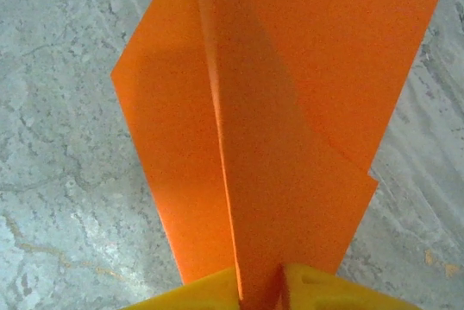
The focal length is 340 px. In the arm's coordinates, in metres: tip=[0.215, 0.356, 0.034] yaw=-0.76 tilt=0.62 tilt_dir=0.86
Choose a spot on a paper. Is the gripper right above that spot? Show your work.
Paper: at (278, 102)
Going straight down, the gripper lands at: (265, 281)
Offset right in the image ≈ 0.005 m
Offset up in the image ≈ 0.054 m
Image right, in the arm's axes = (cos(yaw), sin(yaw)) = (cos(-0.76), sin(-0.76)) = (0.725, -0.689)
Image up, in the arm's axes = (-sin(yaw), cos(yaw)) = (0.689, 0.725)
Move = offset right × image right + offset up × image up = 0.005 × (0.725, -0.689) + 0.054 × (0.689, 0.725) = (0.041, 0.036) m
Target = tip + move = (0.215, 0.356) + (0.041, 0.036) = (0.256, 0.392) m
Length of the move = √(0.041² + 0.036²) = 0.055 m
Lined up (within 0.02 m)? 0.055 ≥ 0.02, so no
